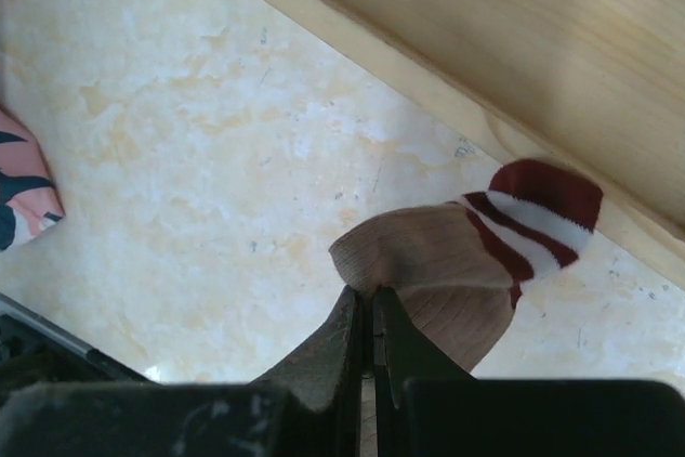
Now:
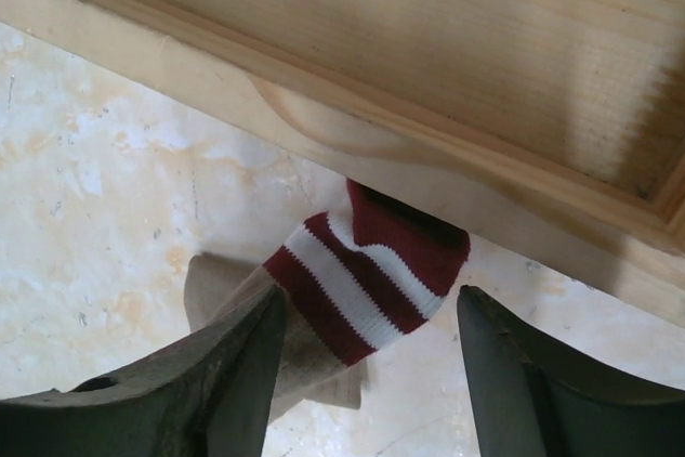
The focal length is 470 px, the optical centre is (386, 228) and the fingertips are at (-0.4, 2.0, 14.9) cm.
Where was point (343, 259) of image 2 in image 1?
[498, 218]
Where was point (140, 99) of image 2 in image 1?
[361, 101]
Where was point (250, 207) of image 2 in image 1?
[417, 192]
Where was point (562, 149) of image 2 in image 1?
[655, 198]
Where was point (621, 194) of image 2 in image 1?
out of view
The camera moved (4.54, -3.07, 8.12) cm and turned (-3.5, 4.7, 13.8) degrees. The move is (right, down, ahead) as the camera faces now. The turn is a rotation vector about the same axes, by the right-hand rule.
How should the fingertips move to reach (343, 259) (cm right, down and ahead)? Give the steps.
In image 1: (498, 218)
Lens distortion: small
With the camera's turn undone = (498, 218) rotated by (3.5, -4.7, -13.8) degrees = (450, 168)
Parallax in x = 450 − 343 = 107 px
Pixels from centre = 450 − 386 = 64 px
Depth = (focal length × move right − pixels from centre × move ahead) / parallax = (470 × 4.54 − 64 × 8.12) / 107 = (2133.8 − 519.68) / 107 = 1614.12 / 107 = 15.1 cm
Right of the camera = (x − centre x) × depth / focal length = (343 − 386) × 15.1 / 470 = -1.4 cm
Down from the camera = (y − centre y) × depth / focal length = (259 − 228) × 15.1 / 470 = 1.0 cm
Offset = (right, down, depth) − fingertips = (-1.4, 1.0, 15.1) − (-0.4, 2.0, 14.9) = (-1.0, -1.0, 0.2) cm
Between the fingers? maybe
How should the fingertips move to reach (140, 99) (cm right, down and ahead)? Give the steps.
In image 1: (361, 101)
Lens distortion: small
With the camera's turn undone = (361, 101) rotated by (3.5, -4.7, -13.8) degrees = (288, 83)
Parallax in x = 288 − 140 = 148 px
Pixels from centre = 288 − 386 = -98 px
Depth = (focal length × move right − pixels from centre × move ahead) / parallax = (470 × 4.54 − (-98) × 8.12) / 148 = (2133.8 − (-795.76)) / 148 = 2929.56 / 148 = 19.8 cm
Right of the camera ≈ -10.5 cm
Down from the camera ≈ -5.5 cm
Offset = (right, down, depth) − fingertips = (-10.5, -5.5, 19.8) − (-0.4, 2.0, 14.9) = (-10.1, -7.5, 4.9) cm
Between the fingers? no
